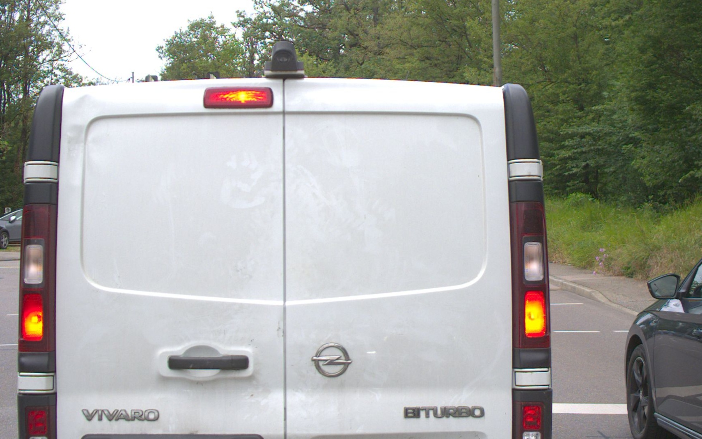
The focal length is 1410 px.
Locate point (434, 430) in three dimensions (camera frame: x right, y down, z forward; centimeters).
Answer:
(27, 68, 459)

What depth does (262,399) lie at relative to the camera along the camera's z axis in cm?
461

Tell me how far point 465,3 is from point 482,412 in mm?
62941

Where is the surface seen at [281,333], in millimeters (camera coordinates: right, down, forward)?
(-229, 373, 4619)

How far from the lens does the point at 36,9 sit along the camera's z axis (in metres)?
67.3

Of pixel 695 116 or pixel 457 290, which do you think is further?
pixel 695 116

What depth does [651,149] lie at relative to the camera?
38093mm

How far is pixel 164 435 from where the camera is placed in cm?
460

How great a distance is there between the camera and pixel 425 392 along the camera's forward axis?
4.62 m

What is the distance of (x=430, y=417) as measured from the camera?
466 centimetres

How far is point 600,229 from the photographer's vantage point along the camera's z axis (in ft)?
97.6

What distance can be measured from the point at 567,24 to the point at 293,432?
38987 millimetres

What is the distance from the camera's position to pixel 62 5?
228 feet

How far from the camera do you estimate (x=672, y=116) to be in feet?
110

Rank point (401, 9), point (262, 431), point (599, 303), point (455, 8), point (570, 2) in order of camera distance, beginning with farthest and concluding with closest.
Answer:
point (401, 9), point (455, 8), point (570, 2), point (599, 303), point (262, 431)

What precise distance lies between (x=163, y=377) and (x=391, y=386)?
0.75 metres

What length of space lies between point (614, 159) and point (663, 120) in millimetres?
6071

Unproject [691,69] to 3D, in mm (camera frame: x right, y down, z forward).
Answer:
(7950, -3475, 32904)

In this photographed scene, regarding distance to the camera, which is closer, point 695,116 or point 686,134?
point 695,116

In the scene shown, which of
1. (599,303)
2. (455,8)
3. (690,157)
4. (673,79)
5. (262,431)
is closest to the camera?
(262,431)

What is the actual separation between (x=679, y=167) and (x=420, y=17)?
121 ft

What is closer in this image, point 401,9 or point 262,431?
point 262,431

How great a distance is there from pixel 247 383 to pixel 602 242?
76.1 feet
